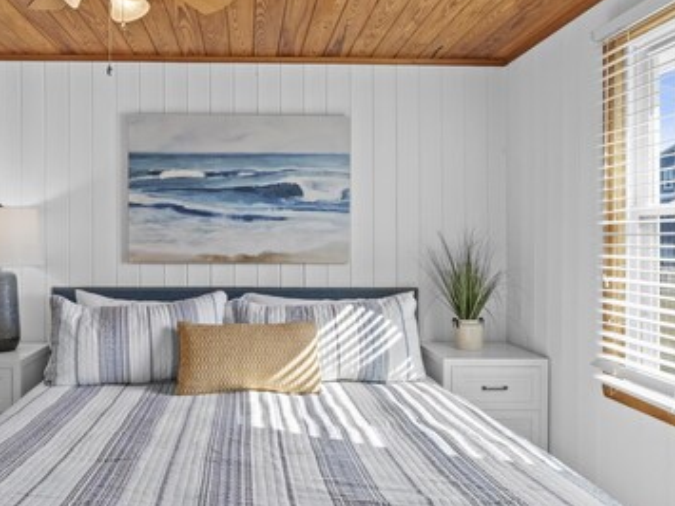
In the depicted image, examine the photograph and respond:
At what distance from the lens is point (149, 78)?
10.8ft

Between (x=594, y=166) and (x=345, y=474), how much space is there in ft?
5.73

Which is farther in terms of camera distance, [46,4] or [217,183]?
[217,183]

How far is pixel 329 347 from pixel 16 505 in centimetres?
164

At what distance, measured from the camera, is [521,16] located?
294 cm

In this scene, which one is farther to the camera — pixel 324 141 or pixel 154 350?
pixel 324 141

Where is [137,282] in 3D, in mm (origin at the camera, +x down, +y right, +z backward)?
(158, -1076, -3294)

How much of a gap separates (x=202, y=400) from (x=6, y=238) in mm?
1283

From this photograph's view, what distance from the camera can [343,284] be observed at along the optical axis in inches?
136

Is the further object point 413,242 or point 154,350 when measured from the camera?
point 413,242

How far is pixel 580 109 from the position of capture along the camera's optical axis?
2.87 meters

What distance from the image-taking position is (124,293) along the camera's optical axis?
3.24 m

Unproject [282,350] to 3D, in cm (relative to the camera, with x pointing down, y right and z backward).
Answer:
(41, -24, -266)

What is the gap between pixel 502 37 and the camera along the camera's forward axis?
3.22 m

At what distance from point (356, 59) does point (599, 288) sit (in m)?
1.66

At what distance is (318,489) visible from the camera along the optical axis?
1.61 metres

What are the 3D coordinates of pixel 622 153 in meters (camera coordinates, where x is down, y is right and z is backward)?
(-0.38, 1.07, -2.58)

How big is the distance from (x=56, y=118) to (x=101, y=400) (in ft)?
5.33

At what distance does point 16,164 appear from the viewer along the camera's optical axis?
10.4 ft

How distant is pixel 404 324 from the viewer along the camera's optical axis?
3.07 meters

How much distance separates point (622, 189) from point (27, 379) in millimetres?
2696

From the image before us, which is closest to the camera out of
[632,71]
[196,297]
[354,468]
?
[354,468]

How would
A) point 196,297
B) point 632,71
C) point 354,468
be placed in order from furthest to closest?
1. point 196,297
2. point 632,71
3. point 354,468
